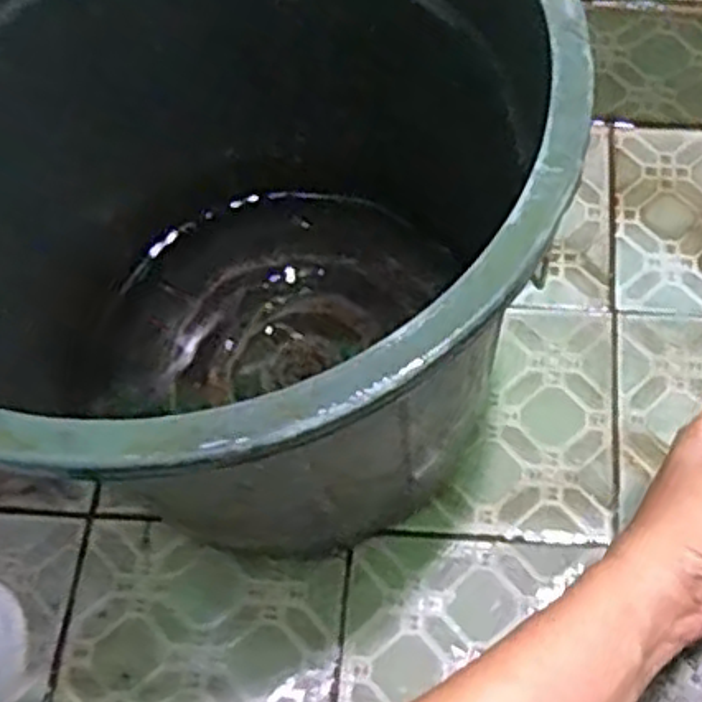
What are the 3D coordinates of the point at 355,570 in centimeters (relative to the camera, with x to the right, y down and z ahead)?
(0.6, 16.3, 69.5)

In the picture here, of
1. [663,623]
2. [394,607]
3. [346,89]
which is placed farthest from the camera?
[346,89]

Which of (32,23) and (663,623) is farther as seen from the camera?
(32,23)

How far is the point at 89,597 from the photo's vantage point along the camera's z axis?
0.720 meters

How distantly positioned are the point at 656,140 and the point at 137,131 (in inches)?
18.13

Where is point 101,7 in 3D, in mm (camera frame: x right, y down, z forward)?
(-157, -223, 635)

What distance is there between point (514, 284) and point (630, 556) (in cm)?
13.2

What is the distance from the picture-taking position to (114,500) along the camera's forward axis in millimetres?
757

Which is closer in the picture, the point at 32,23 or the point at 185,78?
the point at 32,23

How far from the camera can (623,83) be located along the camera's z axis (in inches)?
31.21

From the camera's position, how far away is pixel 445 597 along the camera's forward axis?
0.690 m

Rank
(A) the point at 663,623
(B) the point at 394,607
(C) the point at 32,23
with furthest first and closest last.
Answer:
(B) the point at 394,607 > (C) the point at 32,23 > (A) the point at 663,623

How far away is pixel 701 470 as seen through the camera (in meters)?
0.412

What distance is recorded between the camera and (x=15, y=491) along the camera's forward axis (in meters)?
0.765

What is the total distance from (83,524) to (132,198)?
0.828 feet

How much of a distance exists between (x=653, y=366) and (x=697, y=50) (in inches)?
10.64

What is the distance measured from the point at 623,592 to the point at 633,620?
1.2cm

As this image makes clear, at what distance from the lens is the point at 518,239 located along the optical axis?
380mm

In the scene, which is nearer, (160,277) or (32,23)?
(32,23)

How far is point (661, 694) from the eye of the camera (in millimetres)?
592

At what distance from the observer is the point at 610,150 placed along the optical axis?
0.839 meters

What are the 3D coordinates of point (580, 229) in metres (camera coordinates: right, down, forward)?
(0.207, -0.108, 0.808)

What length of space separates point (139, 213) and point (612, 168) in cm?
41.3
